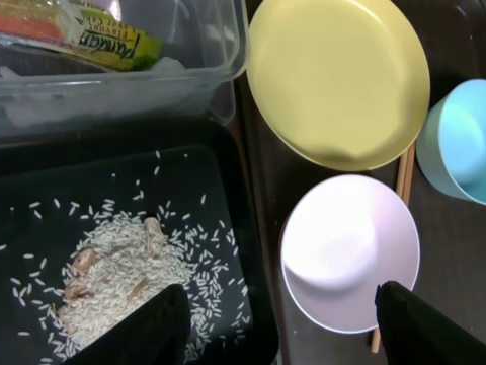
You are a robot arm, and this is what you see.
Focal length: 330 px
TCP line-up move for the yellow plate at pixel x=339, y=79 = 2 inches right, 1 inch up
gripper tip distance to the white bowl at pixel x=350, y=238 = 9 inches
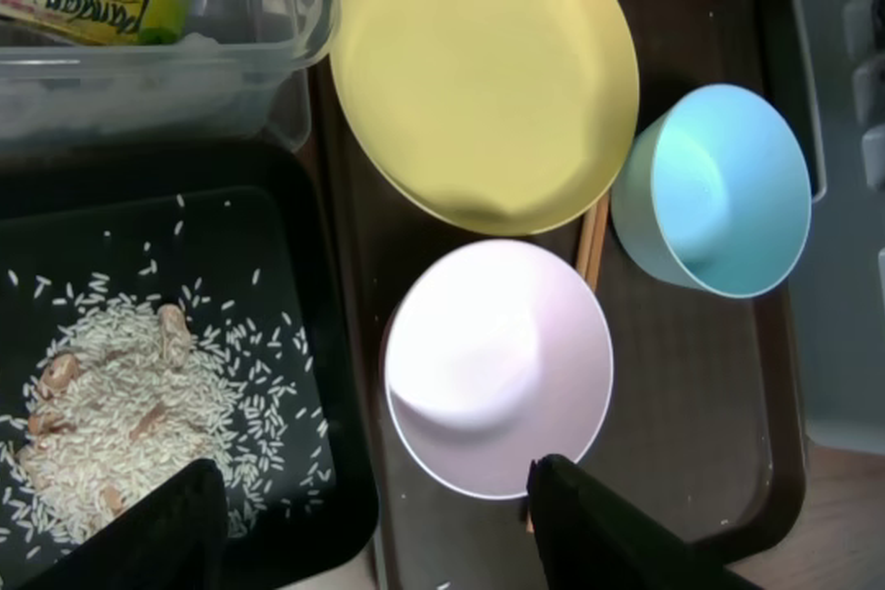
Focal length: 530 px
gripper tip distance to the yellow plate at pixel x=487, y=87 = 10 inches
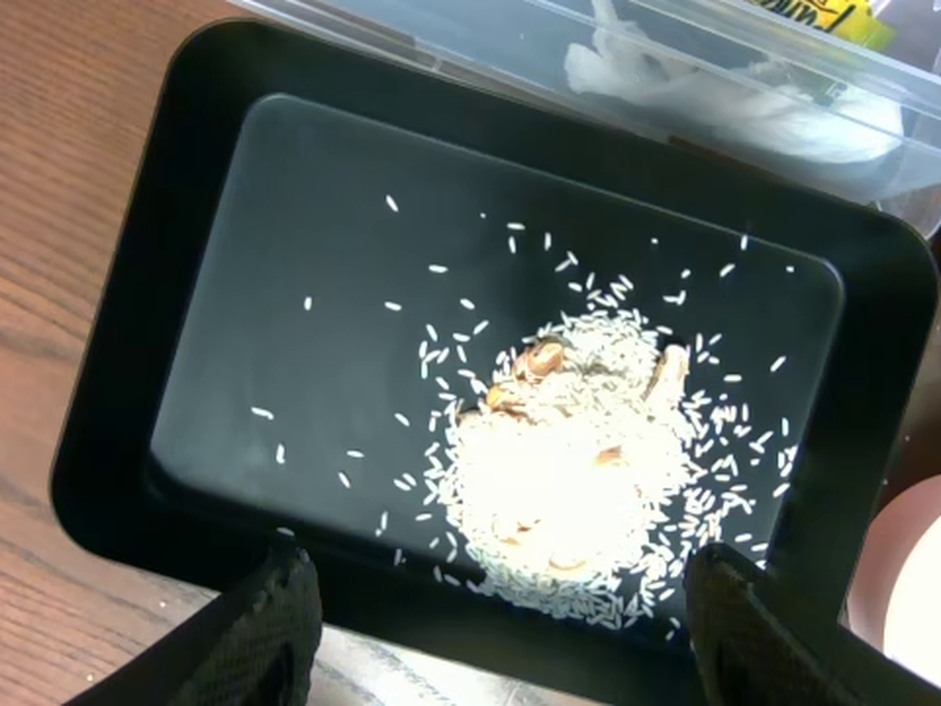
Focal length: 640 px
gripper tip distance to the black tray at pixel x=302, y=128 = 8 inches
